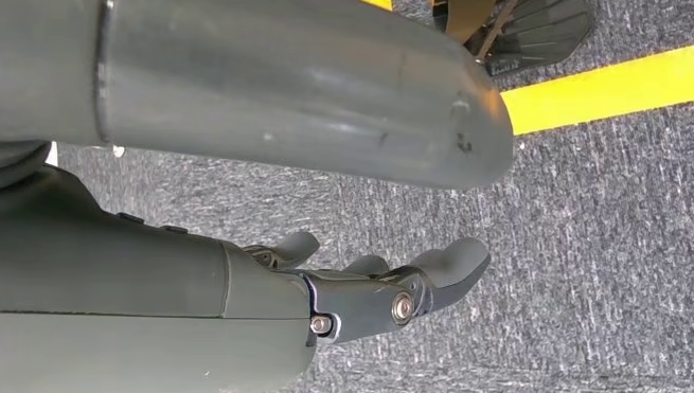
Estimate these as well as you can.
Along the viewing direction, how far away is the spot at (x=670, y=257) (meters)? 0.520m.
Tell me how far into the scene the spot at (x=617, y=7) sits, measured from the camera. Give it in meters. 0.536m.
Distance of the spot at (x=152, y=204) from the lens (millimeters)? 1103mm.
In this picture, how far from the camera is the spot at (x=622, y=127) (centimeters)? 54.0cm.
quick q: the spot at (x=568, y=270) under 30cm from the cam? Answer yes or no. No.
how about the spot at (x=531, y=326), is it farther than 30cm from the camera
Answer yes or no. Yes.
